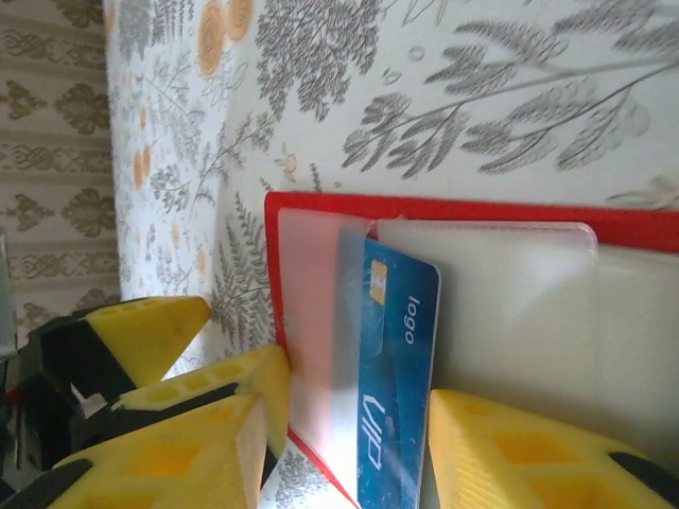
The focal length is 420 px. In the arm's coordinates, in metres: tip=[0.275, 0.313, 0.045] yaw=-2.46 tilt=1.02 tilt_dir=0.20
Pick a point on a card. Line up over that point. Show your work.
Card: at (395, 361)
Spot straight below the gripper: (420, 389)
Offset right in the picture: about -0.008 m
Offset up in the picture: about 0.006 m
Picture right, in the arm's axes = (cos(yaw), sin(yaw)) = (cos(-2.46), sin(-2.46)) = (-0.777, -0.630)
Picture up, in the arm's axes = (-sin(yaw), cos(yaw)) = (0.630, -0.777)
Move = offset right * picture right + offset up * picture up = -0.008 * (-0.777, -0.630) + 0.006 * (0.630, -0.777) = (0.010, 0.000) m
Goal = tip + move = (0.275, 0.313) + (0.010, 0.000) = (0.285, 0.313) m
Distance to move = sqrt(0.010^2 + 0.000^2) = 0.010 m
Already lined up (within 0.02 m)? 0.010 < 0.02, so yes
